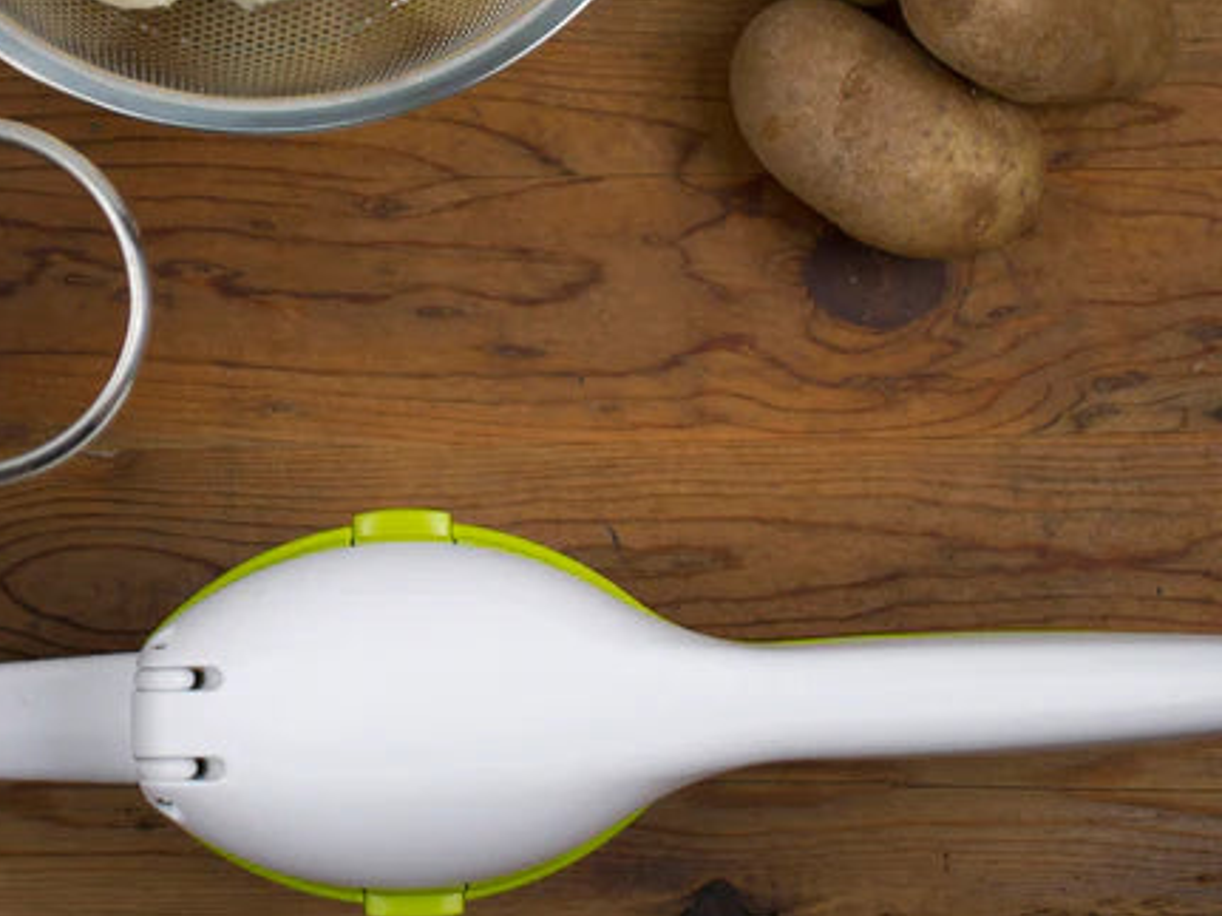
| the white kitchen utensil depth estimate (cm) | 53.6 |
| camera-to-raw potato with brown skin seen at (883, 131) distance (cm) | 61.3 |
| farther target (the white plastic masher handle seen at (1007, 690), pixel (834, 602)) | pixel (834, 602) |
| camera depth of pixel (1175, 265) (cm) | 65.9 |
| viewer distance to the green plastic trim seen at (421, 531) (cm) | 58.2 |
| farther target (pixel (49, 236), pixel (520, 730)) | pixel (49, 236) |
